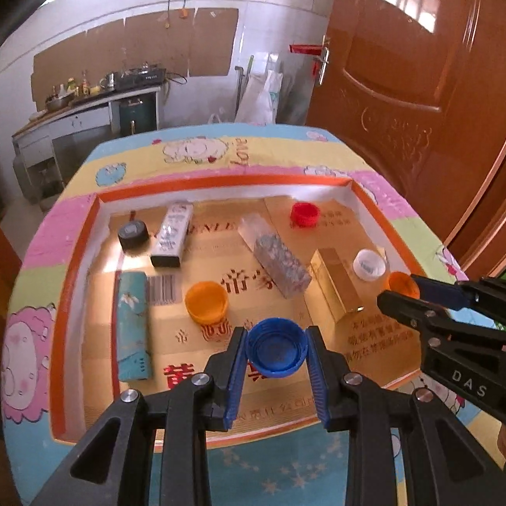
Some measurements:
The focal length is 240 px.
Q: which is deeper the wooden door or the red cap at (304, 214)
A: The wooden door
Q: width of the red cap at (304, 214)?
A: 3.4 centimetres
Q: Pick the nearer of the orange-rimmed tray and the blue bottle cap at (276, 356).
A: The blue bottle cap
